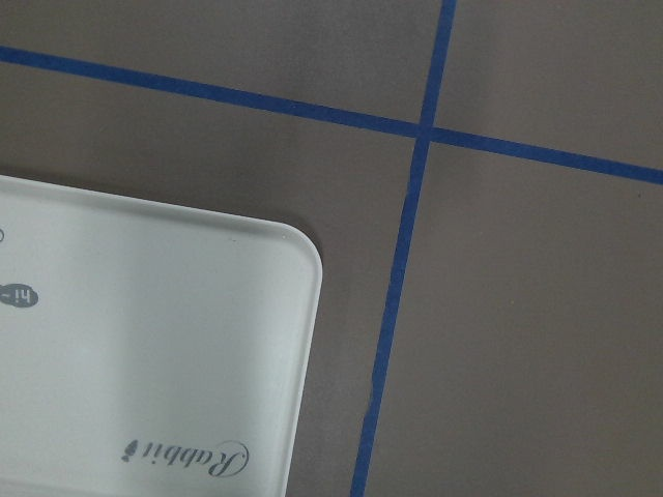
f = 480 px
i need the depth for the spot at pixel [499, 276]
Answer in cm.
34.7 centimetres
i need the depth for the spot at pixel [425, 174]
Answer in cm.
33.9 centimetres
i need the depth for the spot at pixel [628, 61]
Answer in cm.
34.1 centimetres
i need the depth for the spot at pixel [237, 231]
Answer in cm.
33.2 centimetres
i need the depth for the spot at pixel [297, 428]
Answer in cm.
34.5 centimetres
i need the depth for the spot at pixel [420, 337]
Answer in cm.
34.6 centimetres
